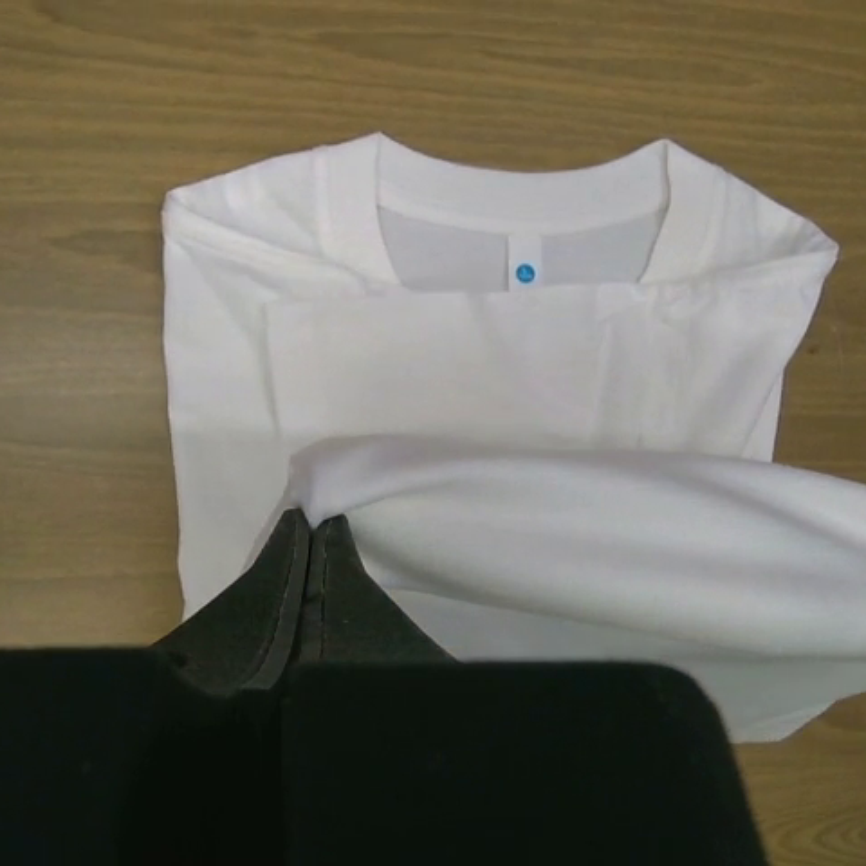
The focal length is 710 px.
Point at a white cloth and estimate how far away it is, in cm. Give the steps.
Location: (367, 287)
Edges: (169, 402), (818, 229)
Apparent span = √((818 - 169)² + (402 - 229)²) = 672 px
Real span ≈ 31.7 cm
Depth = focal length · real span / apparent span = 710 · 31.7 / 672 = 33.5 cm
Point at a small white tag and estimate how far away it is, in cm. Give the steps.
Location: (527, 275)
Edges: (525, 235), (525, 287)
Apparent span = 287 - 235 = 52 px
Real span ≈ 2.3 cm
Depth = focal length · real span / apparent span = 710 · 2.3 / 52 = 31.4 cm
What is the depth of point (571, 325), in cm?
32.4
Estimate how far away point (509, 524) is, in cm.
17.5
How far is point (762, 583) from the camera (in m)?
0.177
